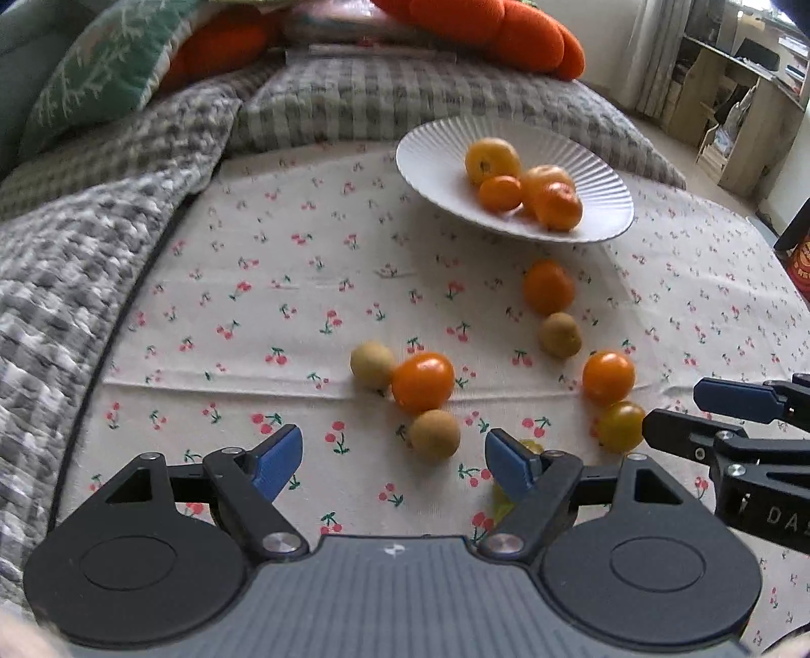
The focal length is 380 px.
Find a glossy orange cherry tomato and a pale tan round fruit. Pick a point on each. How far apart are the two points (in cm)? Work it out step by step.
Glossy orange cherry tomato: at (423, 382), depth ≈ 18.9 cm
Pale tan round fruit: at (372, 362), depth ≈ 20.1 cm
Difference in the image plane ≈ 2.8 cm
Depth difference = 20.1 - 18.9 = 1.2 cm
Total distance = √(difference in the image plane² + depth difference²) = √(2.8² + 1.2²) = 3.0 cm
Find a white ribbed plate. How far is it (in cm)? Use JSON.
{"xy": [431, 152], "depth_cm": 31.5}
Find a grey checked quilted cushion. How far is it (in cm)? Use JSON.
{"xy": [335, 99], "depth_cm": 34.6}
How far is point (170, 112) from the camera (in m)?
0.32
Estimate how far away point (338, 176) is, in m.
0.34
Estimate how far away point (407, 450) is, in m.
0.19
